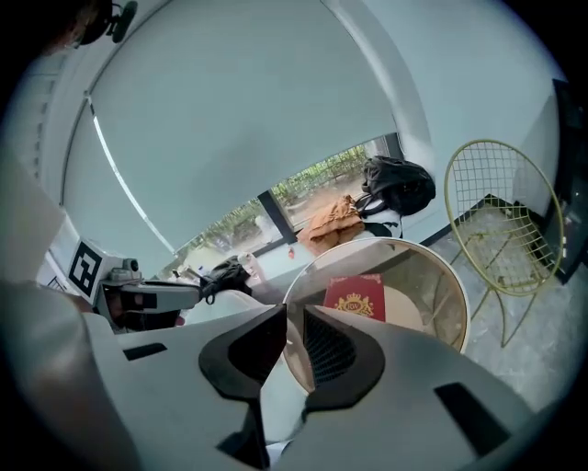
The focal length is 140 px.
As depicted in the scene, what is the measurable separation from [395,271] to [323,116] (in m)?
0.838

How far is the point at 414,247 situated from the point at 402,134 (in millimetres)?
692

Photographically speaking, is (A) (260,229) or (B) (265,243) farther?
(A) (260,229)

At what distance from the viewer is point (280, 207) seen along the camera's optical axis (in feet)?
2.766

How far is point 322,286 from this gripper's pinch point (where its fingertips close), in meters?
0.577

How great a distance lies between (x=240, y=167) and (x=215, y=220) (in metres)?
0.354

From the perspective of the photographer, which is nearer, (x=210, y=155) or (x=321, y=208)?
(x=210, y=155)

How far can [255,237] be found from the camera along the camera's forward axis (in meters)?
1.319

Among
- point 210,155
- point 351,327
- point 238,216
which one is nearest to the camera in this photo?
point 351,327

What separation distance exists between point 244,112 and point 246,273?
2.968 ft

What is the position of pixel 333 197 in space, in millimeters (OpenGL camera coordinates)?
(299, 300, -1014)

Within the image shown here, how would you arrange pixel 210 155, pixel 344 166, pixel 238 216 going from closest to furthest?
1. pixel 210 155
2. pixel 344 166
3. pixel 238 216

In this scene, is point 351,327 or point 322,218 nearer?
point 351,327

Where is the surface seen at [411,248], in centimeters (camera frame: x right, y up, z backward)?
(44.5, -4.6, -43.4)

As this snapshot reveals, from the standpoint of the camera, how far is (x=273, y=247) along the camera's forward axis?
102.3 centimetres

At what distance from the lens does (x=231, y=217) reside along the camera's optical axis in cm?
119.5

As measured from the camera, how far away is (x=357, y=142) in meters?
0.621

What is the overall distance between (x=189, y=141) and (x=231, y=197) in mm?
401

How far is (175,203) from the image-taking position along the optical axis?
2.334ft

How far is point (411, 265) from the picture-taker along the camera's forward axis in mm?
472

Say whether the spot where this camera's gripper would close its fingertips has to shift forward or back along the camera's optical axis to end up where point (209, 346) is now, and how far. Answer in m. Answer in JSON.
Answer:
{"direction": "back", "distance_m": 0.061}

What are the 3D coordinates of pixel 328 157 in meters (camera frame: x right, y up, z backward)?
(0.182, 0.416, -0.663)

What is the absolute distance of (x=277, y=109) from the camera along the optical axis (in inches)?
21.03

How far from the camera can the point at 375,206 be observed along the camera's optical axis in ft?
2.588

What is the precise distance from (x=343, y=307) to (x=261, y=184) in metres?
0.676

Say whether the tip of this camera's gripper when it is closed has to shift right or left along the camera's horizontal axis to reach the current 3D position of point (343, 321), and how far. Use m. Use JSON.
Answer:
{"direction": "right", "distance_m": 0.039}

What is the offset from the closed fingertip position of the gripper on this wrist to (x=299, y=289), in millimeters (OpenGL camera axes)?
(30, -172, -466)
